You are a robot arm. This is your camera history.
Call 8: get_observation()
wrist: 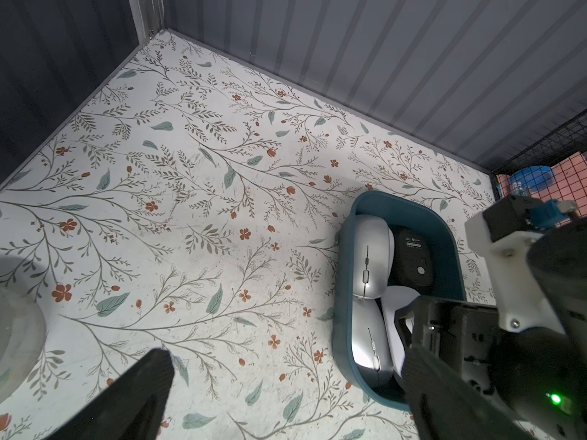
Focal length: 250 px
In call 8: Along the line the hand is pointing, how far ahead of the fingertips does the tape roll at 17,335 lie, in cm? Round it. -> 9
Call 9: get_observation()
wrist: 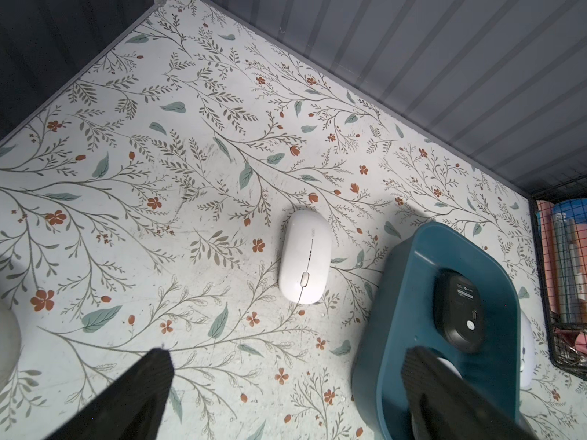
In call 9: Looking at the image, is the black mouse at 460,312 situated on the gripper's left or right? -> right
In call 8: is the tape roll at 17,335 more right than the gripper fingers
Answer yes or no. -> no
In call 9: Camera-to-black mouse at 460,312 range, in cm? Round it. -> 32
